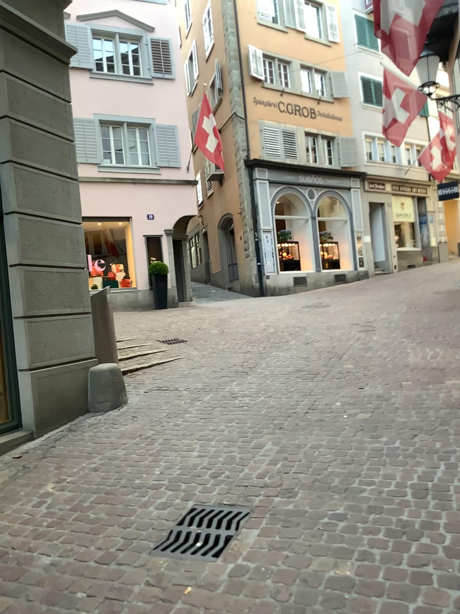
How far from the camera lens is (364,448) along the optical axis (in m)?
3.37

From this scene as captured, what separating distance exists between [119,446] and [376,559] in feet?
7.92

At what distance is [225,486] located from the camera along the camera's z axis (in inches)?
123

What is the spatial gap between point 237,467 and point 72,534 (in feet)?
3.67

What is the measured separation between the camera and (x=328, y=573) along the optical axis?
2.11 meters

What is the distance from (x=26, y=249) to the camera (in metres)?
4.67

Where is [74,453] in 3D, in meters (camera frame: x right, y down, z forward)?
(-1.23, 1.21, 4.02)

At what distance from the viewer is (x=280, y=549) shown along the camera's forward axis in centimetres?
234

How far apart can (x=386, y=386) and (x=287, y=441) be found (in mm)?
1543

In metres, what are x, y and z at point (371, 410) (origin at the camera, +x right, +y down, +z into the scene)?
(1.17, 0.90, 4.16)

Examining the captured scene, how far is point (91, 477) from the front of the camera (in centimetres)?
350

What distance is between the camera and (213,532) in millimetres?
2582

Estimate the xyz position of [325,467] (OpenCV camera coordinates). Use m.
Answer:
(0.61, 1.04, 3.17)

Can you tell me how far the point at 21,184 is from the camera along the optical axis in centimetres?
471

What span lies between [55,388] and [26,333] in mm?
654

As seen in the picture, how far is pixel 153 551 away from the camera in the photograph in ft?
8.11

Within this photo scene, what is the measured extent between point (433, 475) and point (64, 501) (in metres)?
2.22
